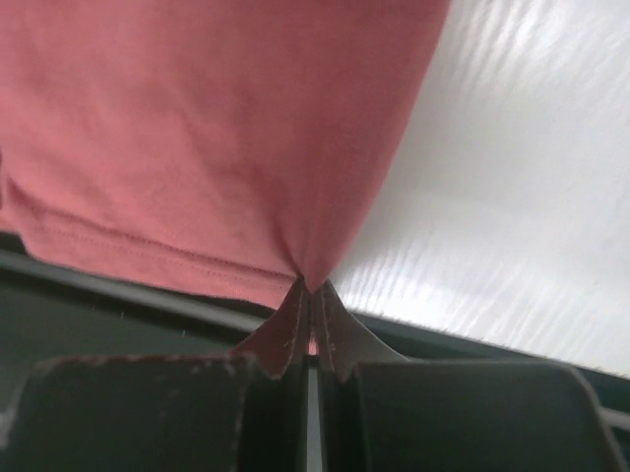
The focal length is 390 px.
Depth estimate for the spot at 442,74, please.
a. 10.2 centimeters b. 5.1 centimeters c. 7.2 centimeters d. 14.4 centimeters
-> a
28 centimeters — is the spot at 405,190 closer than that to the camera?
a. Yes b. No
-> a
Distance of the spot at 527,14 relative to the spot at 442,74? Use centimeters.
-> 2.3 centimeters
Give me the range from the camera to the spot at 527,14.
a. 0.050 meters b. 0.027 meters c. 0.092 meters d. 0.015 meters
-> c
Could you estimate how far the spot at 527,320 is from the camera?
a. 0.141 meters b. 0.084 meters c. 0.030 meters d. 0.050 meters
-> a
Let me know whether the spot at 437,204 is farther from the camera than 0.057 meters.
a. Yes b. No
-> a
